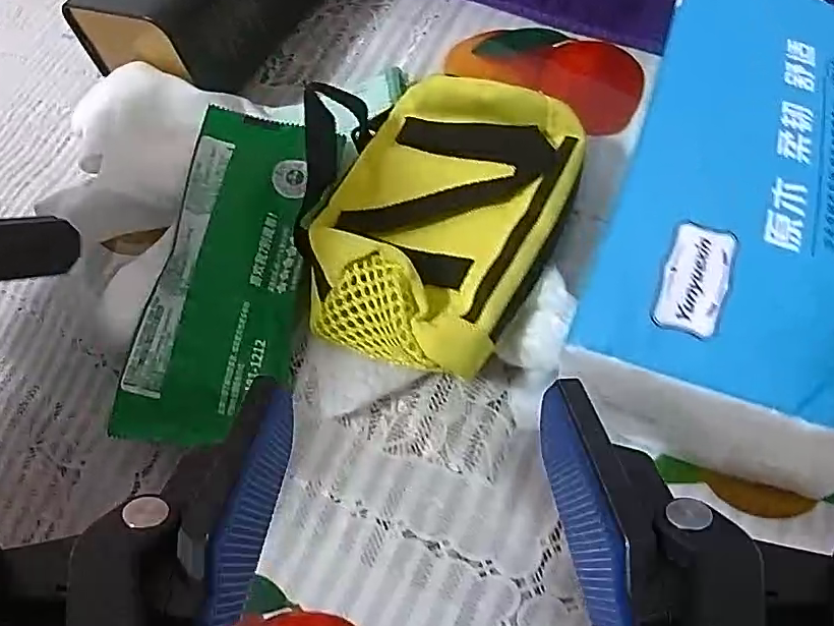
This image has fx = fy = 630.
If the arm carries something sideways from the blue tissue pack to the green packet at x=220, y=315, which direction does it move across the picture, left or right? left
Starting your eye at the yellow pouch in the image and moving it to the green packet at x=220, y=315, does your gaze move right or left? left
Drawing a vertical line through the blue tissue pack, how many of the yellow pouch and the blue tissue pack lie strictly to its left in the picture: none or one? one
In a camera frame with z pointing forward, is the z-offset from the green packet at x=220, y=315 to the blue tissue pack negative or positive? negative
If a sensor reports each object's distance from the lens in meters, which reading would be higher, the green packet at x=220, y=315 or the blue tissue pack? the green packet
